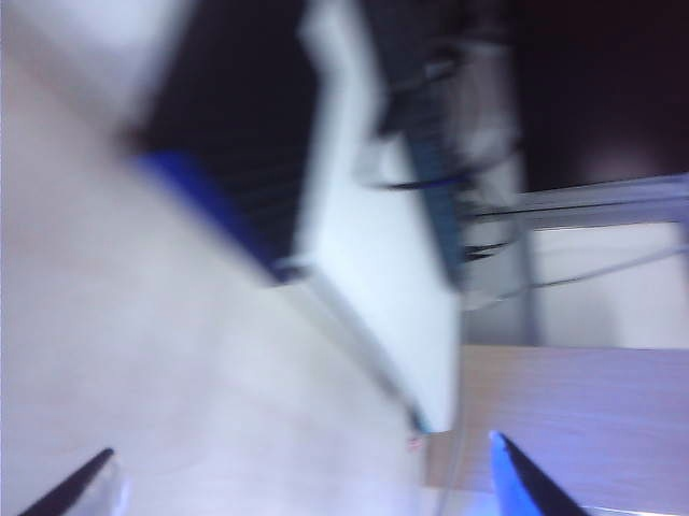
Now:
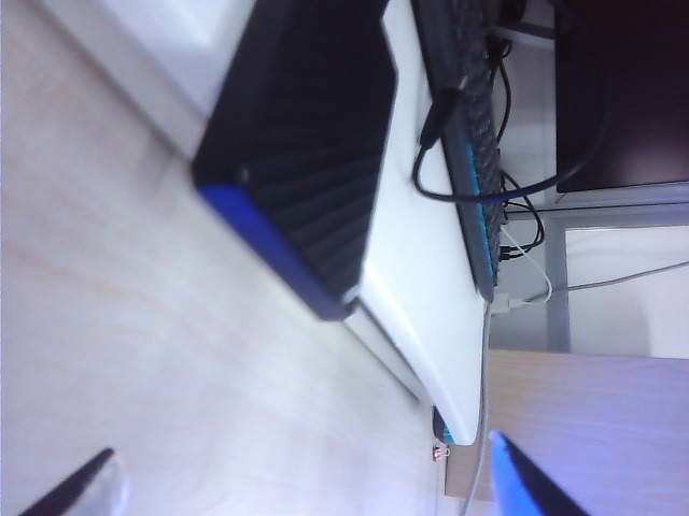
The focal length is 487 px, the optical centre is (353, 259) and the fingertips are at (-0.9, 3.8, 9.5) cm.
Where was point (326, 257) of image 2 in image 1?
[276, 220]
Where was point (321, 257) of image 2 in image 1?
[270, 219]
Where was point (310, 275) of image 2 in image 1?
[260, 233]
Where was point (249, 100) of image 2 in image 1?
[191, 86]
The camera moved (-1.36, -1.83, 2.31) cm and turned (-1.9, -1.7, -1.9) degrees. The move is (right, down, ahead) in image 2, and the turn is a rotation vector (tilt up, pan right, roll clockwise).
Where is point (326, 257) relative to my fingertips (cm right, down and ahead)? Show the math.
Match in image 1: (276, 220)
Lens distortion: small
Without the rotation = (276, 220) rotated by (1.9, 1.7, 1.9) degrees = (292, 202)
Parallax in y = 202 - 257 = -55 px
Pixels from centre = 202 - 259 = -57 px
Depth = (focal length · move down - pixels from centre · move ahead) / parallax = (487 · (-1.83) - (-57) · 2.31) / (-55) = (-891.21 - (-131.67)) / (-55) = -759.54 / (-55) = 13.8 cm
Right of the camera = (x - centre x) · depth / focal length = (326 - 353) · 13.8 / 487 = -0.8 cm
Down from the camera = (y - centre y) · depth / focal length = (257 - 259) · 13.8 / 487 = -0.1 cm
Offset = (right, down, depth) - fingertips = (-0.8, -0.1, 13.8) - (-0.9, 3.8, 9.5) = (0.1, -3.9, 4.3) cm
Between the fingers? no
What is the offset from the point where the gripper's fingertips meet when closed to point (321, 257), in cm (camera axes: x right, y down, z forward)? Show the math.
Match in image 1: (270, 219)
Lens distortion: small
Without the rotation = (270, 219) rotated by (1.9, 1.7, 1.9) degrees = (286, 200)
Parallax in y = 200 - 257 = -57 px
Pixels from centre = 200 - 259 = -59 px
Depth = (focal length · move down - pixels from centre · move ahead) / parallax = (487 · (-1.83) - (-59) · 2.31) / (-57) = (-891.21 - (-136.29)) / (-57) = -754.92 / (-57) = 13.2 cm
Right of the camera = (x - centre x) · depth / focal length = (321 - 353) · 13.2 / 487 = -0.9 cm
Down from the camera = (y - centre y) · depth / focal length = (257 - 259) · 13.2 / 487 = -0.1 cm
Offset = (right, down, depth) - fingertips = (-0.9, -0.1, 13.2) - (-0.9, 3.8, 9.5) = (0.0, -3.9, 3.7) cm
Between the fingers? no
